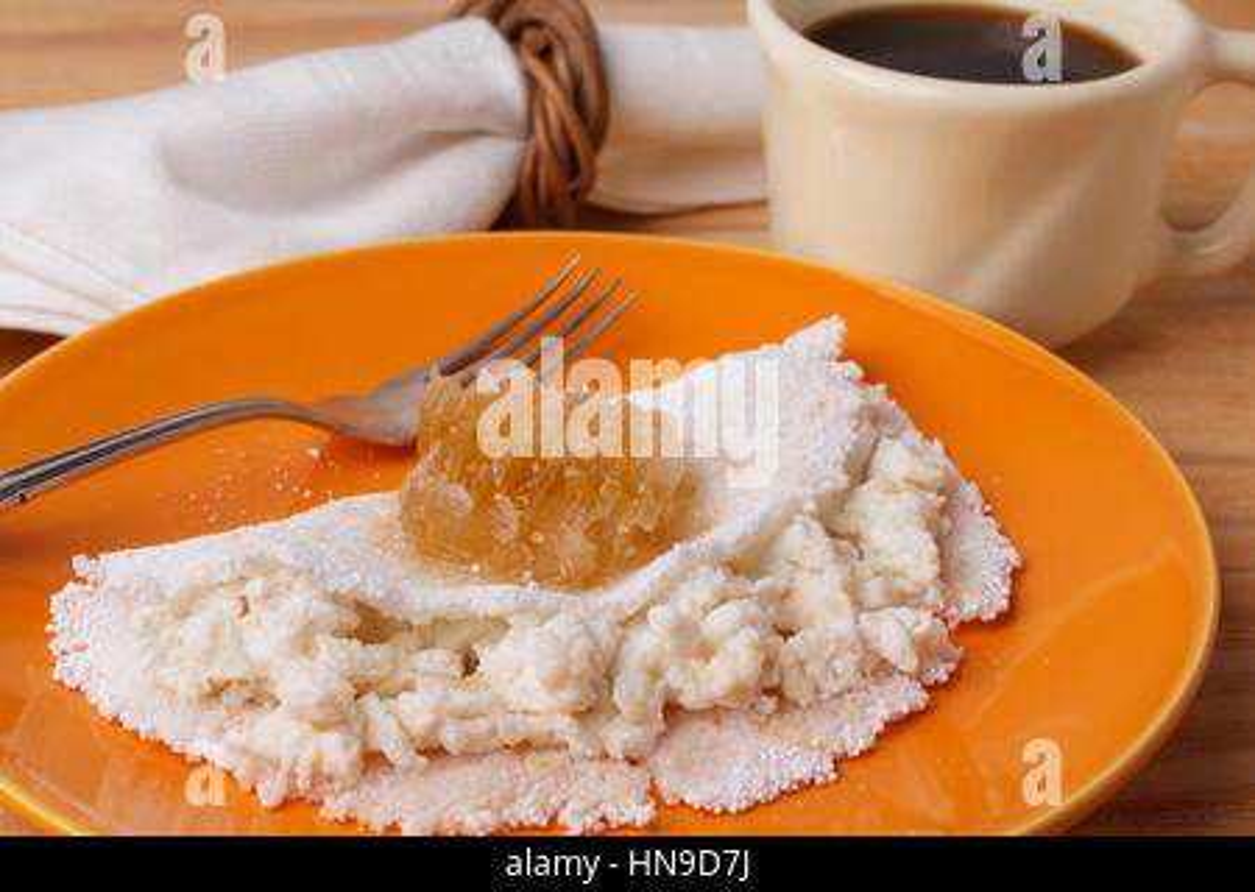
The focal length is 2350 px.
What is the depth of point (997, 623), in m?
0.395
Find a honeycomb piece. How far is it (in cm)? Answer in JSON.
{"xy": [539, 489], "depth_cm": 39.8}
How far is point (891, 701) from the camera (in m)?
0.375
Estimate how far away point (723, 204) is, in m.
0.555
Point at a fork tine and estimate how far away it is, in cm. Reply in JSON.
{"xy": [503, 327], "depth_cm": 46.3}
